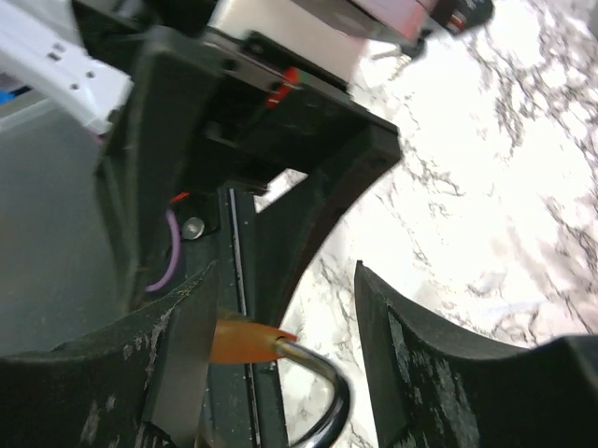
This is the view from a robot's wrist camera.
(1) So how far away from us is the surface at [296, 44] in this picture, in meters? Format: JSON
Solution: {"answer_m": 0.135}
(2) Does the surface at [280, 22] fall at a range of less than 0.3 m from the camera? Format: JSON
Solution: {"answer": true}
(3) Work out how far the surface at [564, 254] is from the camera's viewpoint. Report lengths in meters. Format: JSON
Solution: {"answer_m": 0.327}
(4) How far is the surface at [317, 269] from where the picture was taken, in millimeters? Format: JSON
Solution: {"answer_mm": 396}
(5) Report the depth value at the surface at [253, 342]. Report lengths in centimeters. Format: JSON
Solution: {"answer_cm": 15.8}
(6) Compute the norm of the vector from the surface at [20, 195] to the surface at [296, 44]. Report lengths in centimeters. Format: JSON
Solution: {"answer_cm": 66.8}
